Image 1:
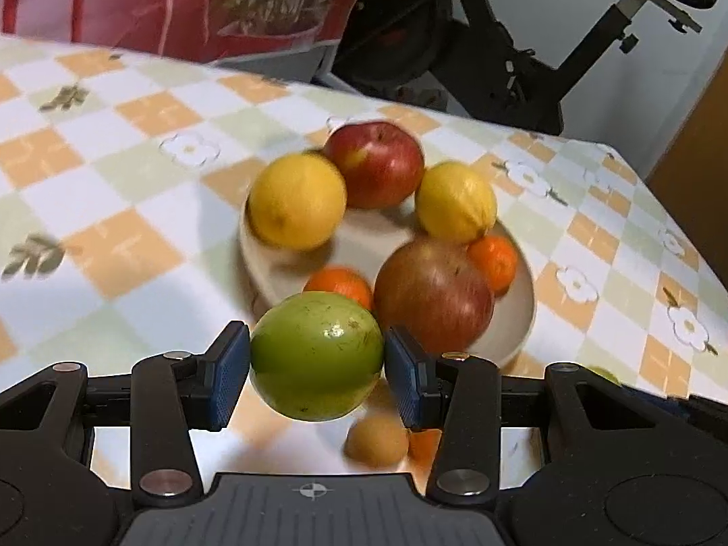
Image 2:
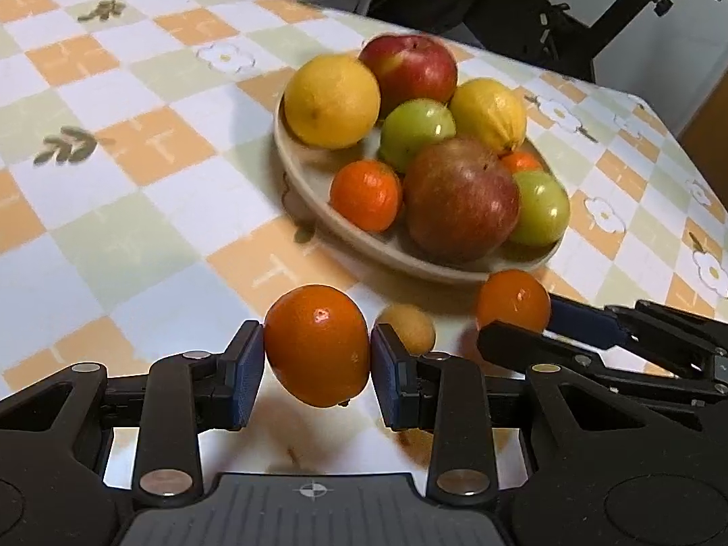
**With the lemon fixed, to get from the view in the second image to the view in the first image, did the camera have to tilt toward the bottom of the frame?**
No.

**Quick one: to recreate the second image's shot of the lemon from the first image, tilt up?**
No.

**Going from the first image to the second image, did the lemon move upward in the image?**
Yes.

